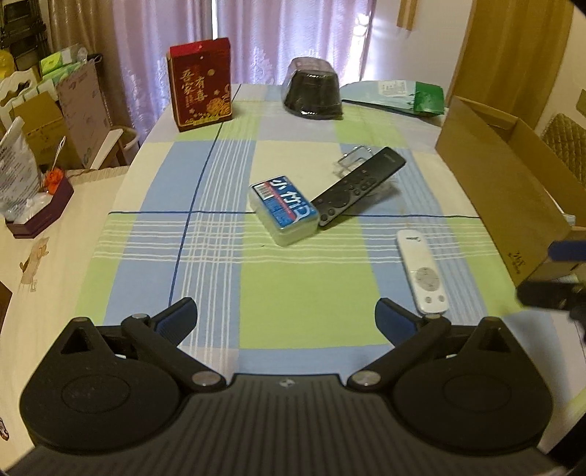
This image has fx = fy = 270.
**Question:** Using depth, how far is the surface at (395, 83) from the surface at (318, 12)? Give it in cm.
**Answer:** About 90.2 centimetres

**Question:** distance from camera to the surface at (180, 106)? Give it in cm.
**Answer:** About 41.6 centimetres

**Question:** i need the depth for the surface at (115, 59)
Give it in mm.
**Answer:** About 1069 millimetres

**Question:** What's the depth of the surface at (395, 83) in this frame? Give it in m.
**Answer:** About 0.578 metres

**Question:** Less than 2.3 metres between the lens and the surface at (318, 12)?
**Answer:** Yes

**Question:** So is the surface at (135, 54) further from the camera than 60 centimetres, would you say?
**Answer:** Yes

